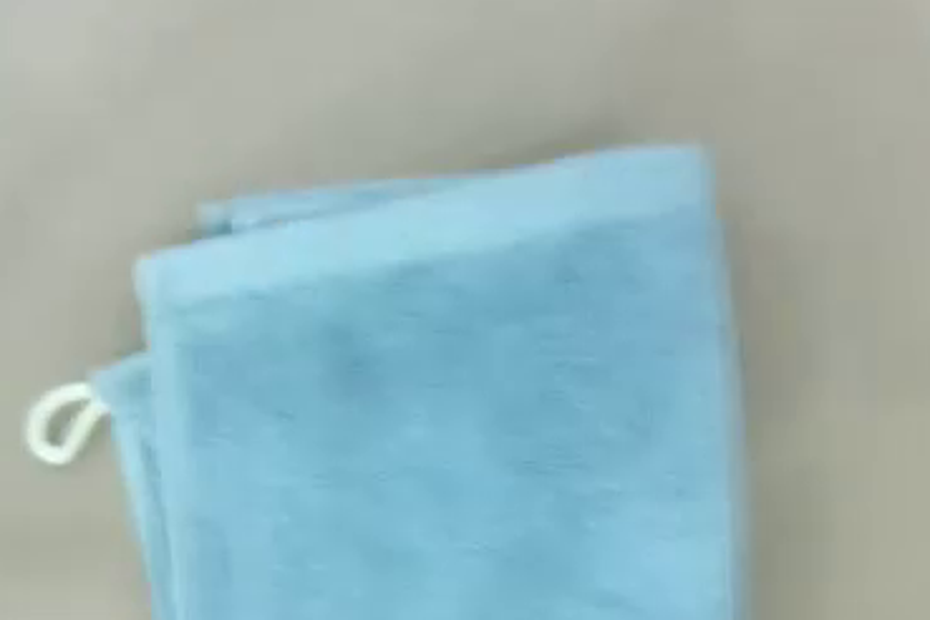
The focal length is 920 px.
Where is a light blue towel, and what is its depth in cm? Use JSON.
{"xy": [424, 419], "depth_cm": 26.5}
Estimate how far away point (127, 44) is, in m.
0.276
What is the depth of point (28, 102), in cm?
28.2
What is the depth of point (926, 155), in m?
0.250
